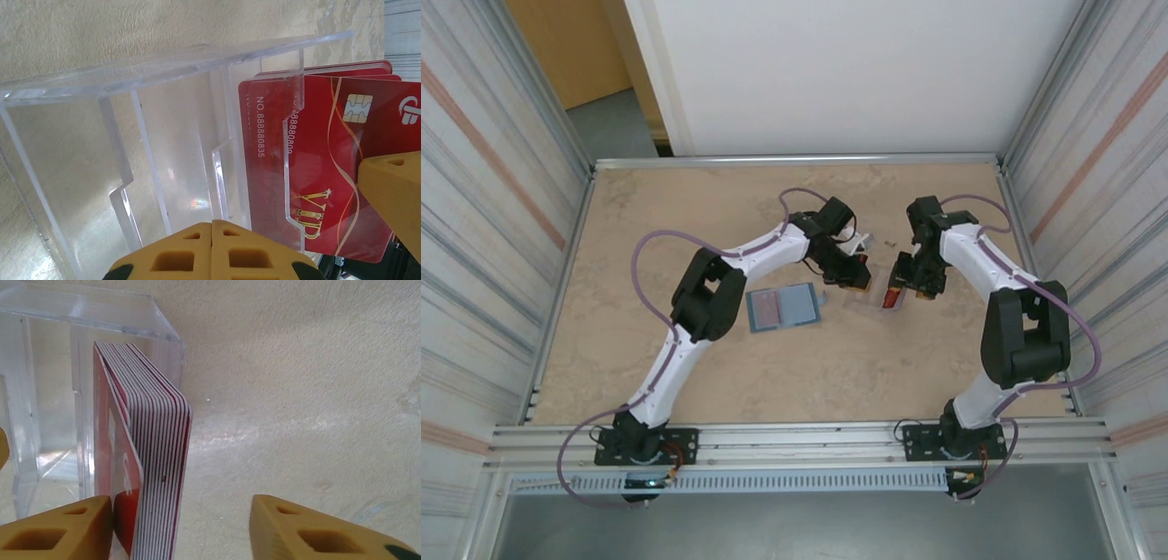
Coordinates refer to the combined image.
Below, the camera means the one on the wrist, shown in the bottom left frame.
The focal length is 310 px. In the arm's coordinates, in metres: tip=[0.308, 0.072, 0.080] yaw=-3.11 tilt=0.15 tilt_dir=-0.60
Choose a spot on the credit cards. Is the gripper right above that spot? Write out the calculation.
Credit cards: pixel (159, 471)
Where the gripper would land: (182, 509)
Gap right in the picture: about -0.004 m
Gap up in the picture: about 0.019 m
Picture right, in the arm's axes = (cos(yaw), sin(yaw)) = (cos(-3.11), sin(-3.11)) = (-1.000, -0.032)
Picture up, in the arm's axes = (-sin(yaw), cos(yaw)) = (0.032, -1.000)
Move = gap right * picture right + gap up * picture up = -0.004 * (-1.000, -0.032) + 0.019 * (0.032, -1.000) = (0.005, -0.019) m
Goal = tip + move = (0.308, 0.072) + (0.005, -0.019) = (0.313, 0.053) m
Distance to move = sqrt(0.005^2 + (-0.019)^2) = 0.01965 m
Lined up (within 0.02 m)? 0.01965 < 0.02, so yes
